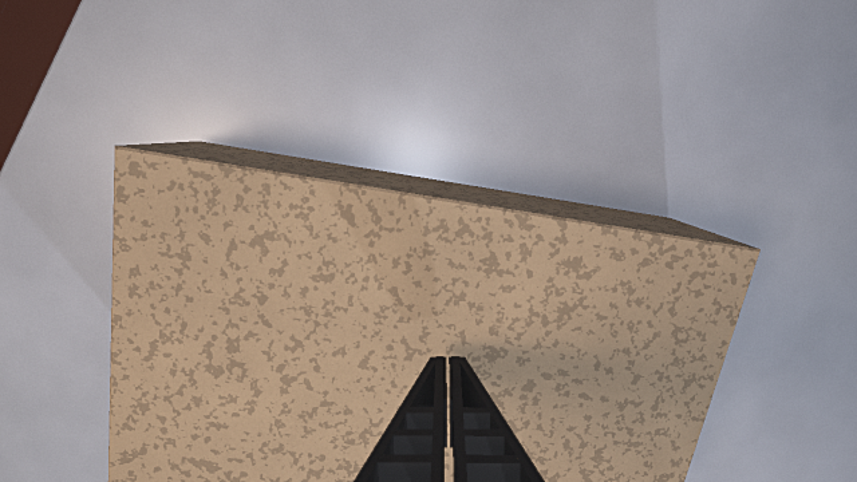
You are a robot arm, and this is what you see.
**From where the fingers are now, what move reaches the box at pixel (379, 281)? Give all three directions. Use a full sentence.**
Along the gripper's own axes, the box at pixel (379, 281) is offset from the fingertips by 2.1 centimeters left, 2.7 centimeters up and 0.9 centimeters forward.

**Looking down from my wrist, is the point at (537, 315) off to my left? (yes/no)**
No.

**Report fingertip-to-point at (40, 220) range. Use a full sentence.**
Distance from the claw tips to the point at (40, 220) is estimated at 18.2 centimeters.

